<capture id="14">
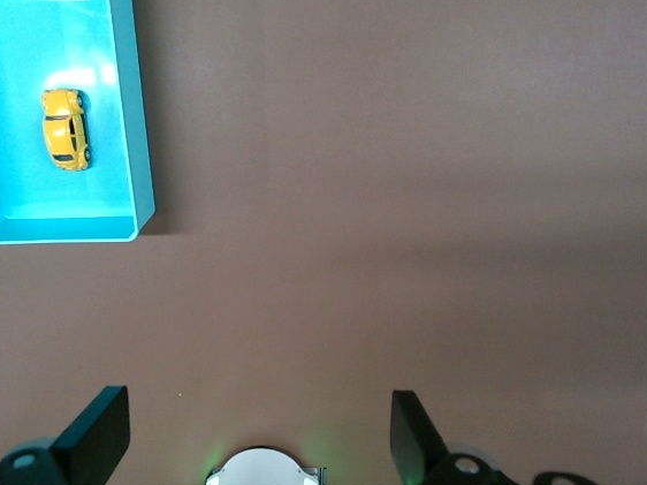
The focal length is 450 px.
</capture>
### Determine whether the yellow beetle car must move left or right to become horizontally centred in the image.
Right

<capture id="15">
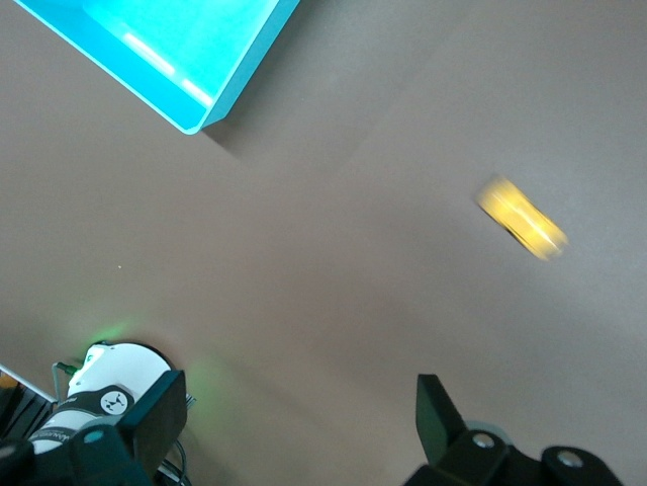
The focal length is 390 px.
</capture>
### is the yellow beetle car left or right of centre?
Right

